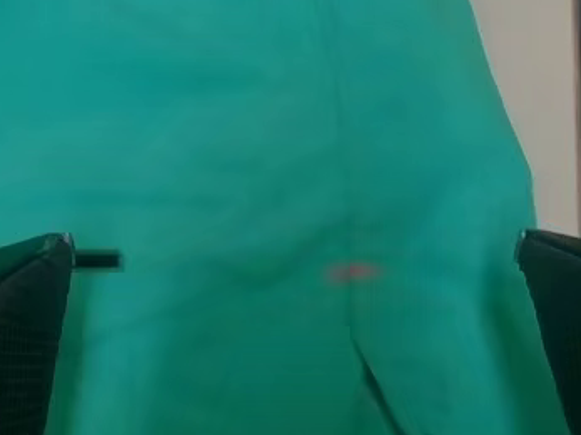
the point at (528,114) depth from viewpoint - 14.4 cm
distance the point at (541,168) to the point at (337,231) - 5.1 cm
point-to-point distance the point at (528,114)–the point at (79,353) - 10.3 cm
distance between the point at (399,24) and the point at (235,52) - 3.3 cm
